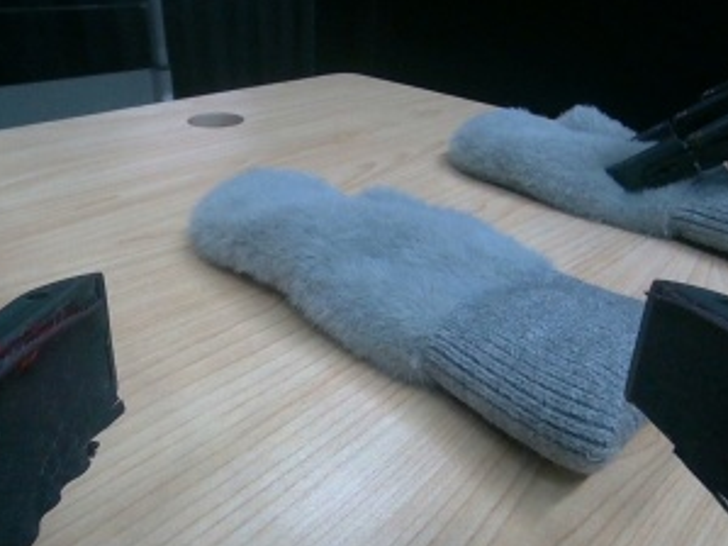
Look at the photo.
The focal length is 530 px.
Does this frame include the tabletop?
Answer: Yes.
